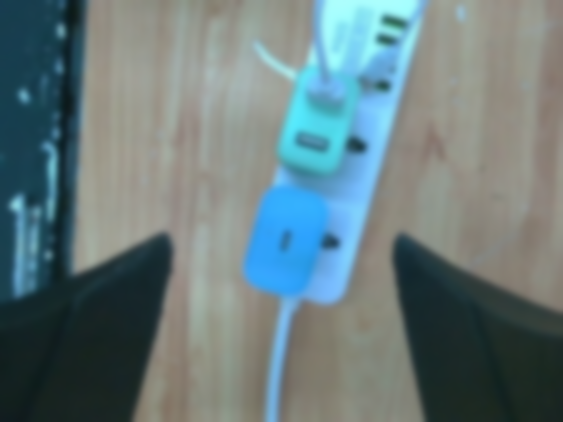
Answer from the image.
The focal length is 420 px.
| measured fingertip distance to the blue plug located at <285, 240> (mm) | 14 |
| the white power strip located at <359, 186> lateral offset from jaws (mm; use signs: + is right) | 36 |
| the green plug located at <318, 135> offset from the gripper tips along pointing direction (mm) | 36 |
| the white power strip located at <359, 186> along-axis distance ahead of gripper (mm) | 52 |
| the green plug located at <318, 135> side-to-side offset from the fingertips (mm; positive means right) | 14 |
